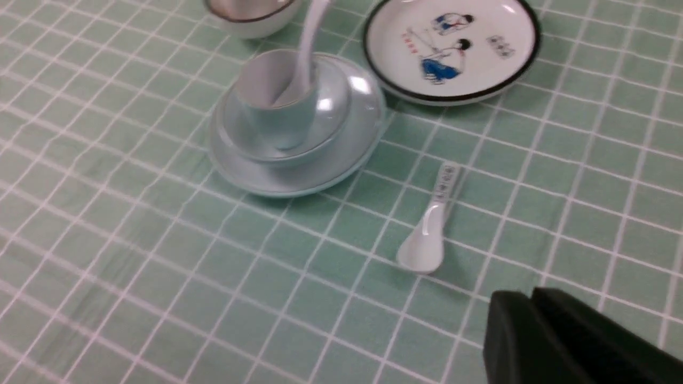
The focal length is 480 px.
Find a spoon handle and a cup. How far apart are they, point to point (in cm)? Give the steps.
Spoon handle: pixel (449, 171), depth ≈ 45.9 cm
Cup: pixel (283, 121), depth ≈ 43.2 cm
Difference in the image plane ≈ 15.9 cm
Depth difference = 45.9 − 43.2 = 2.7 cm
Straight-line distance = √(difference in the image plane² + depth difference²) = √(15.9² + 2.7²) = 16.1 cm
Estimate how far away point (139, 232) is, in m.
0.468
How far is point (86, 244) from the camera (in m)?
0.467
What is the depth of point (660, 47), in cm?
51.7
